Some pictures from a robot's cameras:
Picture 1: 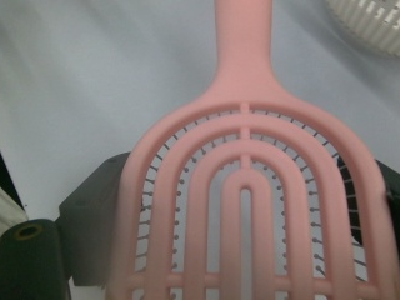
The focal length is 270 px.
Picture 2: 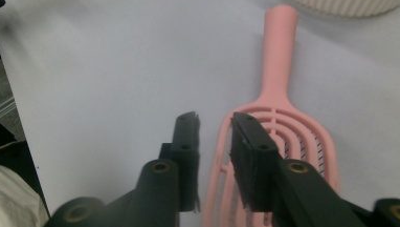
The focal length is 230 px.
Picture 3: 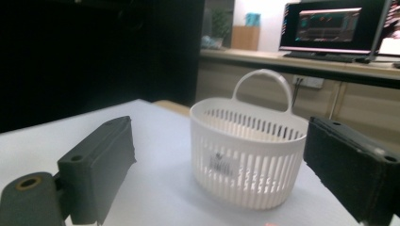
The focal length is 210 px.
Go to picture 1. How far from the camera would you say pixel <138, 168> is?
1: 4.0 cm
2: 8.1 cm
2
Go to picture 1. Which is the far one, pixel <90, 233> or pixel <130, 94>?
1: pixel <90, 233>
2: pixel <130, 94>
2
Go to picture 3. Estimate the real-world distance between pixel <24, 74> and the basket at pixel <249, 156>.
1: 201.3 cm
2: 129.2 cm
2
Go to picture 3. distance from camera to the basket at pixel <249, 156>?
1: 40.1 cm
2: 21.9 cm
2
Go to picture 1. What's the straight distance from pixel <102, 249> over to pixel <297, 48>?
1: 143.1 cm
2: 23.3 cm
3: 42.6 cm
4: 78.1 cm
2
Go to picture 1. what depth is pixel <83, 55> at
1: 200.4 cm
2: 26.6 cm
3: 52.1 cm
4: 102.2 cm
2
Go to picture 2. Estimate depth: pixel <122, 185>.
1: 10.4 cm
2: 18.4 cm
2
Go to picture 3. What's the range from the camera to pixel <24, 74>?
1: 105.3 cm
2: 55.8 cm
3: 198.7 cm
1
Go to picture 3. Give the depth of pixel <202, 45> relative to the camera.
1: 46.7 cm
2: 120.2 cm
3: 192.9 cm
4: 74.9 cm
3
